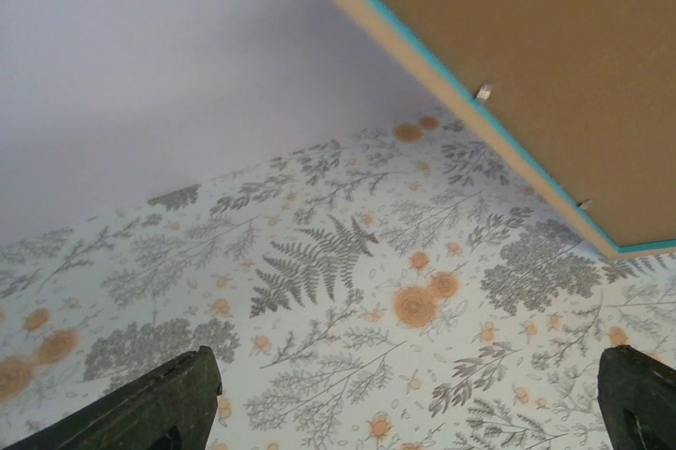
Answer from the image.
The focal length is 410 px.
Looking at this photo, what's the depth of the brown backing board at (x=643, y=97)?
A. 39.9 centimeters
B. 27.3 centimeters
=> B.
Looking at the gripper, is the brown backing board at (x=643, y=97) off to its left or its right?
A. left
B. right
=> B.
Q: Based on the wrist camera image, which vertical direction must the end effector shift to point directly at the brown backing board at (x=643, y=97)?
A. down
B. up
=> B.
